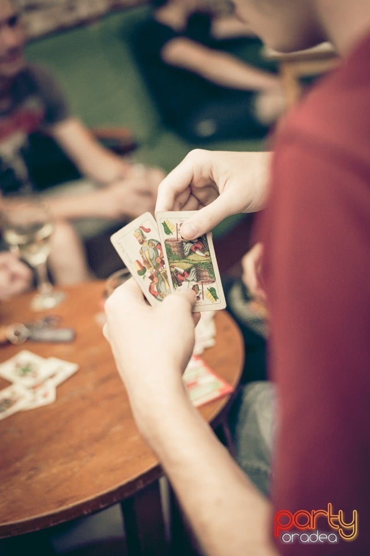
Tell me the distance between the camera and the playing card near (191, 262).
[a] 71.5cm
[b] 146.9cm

[a]

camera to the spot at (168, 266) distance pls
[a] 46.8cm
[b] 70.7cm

[b]

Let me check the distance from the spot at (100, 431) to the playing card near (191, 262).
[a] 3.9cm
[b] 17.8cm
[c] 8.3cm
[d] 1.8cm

[b]

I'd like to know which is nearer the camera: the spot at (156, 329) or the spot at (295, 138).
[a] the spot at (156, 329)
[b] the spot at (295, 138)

[b]

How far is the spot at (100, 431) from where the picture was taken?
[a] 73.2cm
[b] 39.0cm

[a]

